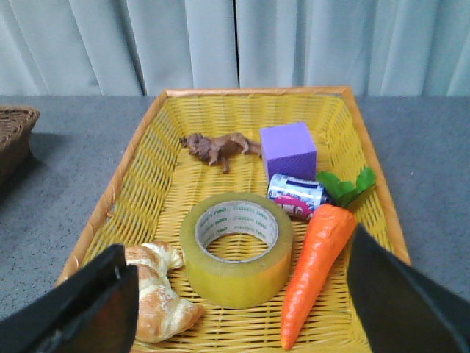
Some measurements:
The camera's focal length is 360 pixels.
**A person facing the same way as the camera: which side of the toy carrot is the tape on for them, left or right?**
left

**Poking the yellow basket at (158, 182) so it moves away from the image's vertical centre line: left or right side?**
right

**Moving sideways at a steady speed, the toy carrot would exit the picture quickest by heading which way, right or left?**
right

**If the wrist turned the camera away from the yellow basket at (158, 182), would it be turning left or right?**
right

